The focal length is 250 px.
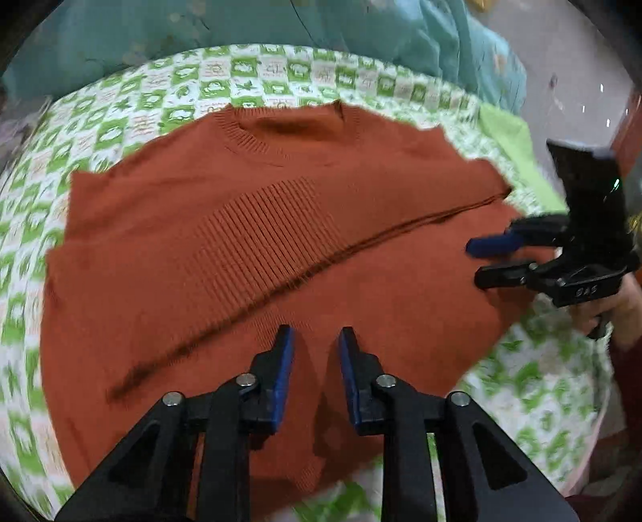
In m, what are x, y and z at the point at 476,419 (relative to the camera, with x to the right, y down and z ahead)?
(0.050, 0.046, 0.055)

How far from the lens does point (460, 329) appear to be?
0.495ft

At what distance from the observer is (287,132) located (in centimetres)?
23.2

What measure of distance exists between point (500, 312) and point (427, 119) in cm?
35.3

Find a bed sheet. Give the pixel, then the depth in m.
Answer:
[289, 76], 0.270 m

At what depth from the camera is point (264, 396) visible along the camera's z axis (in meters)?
0.075

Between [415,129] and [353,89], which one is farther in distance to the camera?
[353,89]

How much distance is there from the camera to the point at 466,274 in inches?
6.90

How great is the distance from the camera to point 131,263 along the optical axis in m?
0.117

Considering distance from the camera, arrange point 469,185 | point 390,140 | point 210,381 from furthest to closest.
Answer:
point 390,140, point 469,185, point 210,381

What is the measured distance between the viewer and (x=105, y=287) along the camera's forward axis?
10.6 cm

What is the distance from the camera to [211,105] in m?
0.213

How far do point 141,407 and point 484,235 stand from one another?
0.308 m

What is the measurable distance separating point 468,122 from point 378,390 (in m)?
0.599

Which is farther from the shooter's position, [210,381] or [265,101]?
[265,101]

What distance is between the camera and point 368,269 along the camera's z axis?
0.160 m

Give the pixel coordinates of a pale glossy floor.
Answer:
(569, 92)

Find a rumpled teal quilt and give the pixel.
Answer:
[421,31]

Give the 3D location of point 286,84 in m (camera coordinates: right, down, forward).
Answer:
(-0.040, -0.250, 0.264)

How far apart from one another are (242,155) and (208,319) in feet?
0.494
